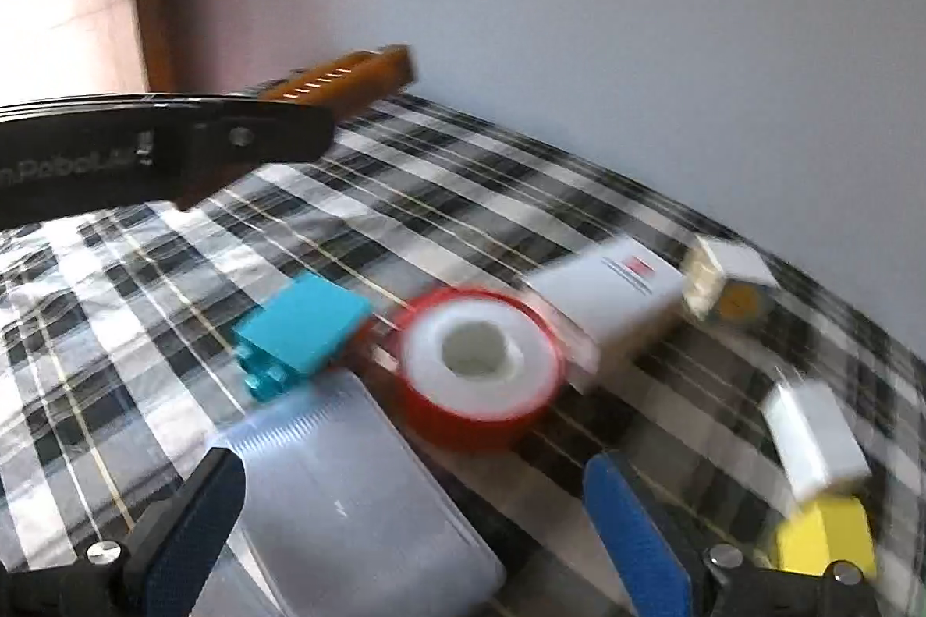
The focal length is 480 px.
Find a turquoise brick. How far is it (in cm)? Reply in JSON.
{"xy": [297, 336], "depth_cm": 14.7}
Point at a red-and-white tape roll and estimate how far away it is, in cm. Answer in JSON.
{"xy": [478, 359], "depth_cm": 15.6}
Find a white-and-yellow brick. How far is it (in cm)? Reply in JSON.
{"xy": [726, 280], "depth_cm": 18.6}
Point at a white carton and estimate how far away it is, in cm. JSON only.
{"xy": [610, 292], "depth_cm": 17.3}
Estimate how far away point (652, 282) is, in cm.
17.9
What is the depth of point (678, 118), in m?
0.27
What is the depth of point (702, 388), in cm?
17.1
